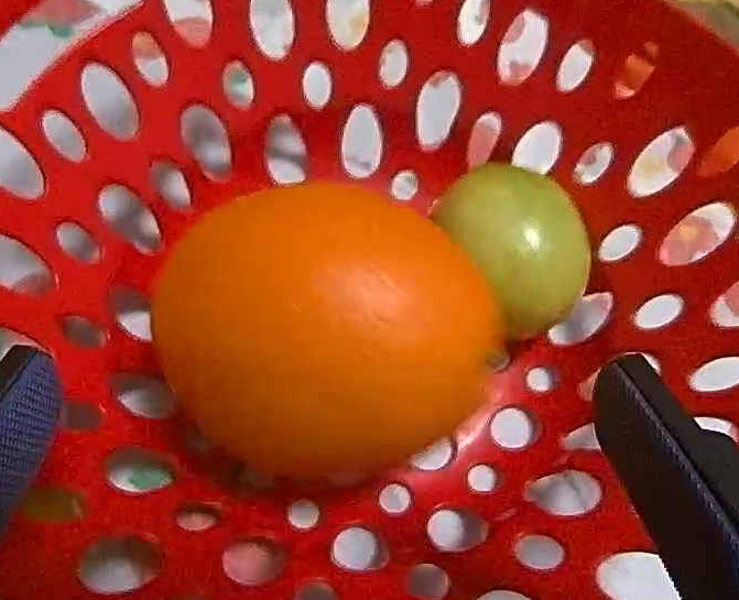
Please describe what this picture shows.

The picture shows an orange fruit and a smaller, round green fruit resting in a red basket with oval holes, with two dark gripper fingers visible at the edges.

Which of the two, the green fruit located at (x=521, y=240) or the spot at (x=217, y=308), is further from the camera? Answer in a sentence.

From the camera's viewpoint, the farther of the green fruit located at (x=521, y=240) and the spot at (x=217, y=308) is the green fruit located at (x=521, y=240).

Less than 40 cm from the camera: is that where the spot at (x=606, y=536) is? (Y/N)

Y

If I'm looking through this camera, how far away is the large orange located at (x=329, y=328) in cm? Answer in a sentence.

Relative to the camera, the large orange located at (x=329, y=328) sits at a depth of 14.4 cm.

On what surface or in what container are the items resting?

They are resting in a red, perforated basket.

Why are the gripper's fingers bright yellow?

The gripper's fingers are not bright yellow; they are dark, appearing black or navy.

